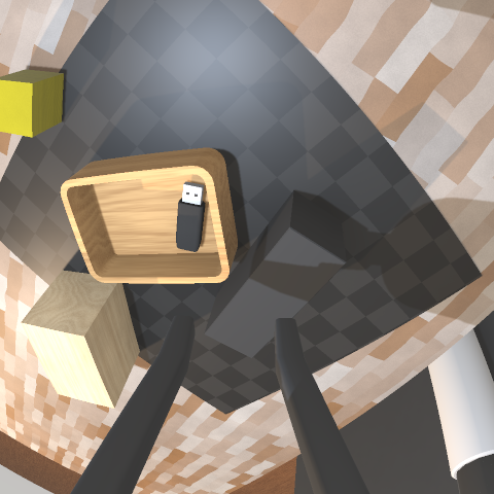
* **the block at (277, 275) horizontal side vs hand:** right
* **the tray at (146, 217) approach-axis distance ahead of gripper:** 10.5 cm
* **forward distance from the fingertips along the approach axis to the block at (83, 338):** 5.0 cm
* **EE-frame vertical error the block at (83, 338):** 5.7 cm down
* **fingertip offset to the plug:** 3.2 cm left, 0.9 cm up, 9.1 cm forward
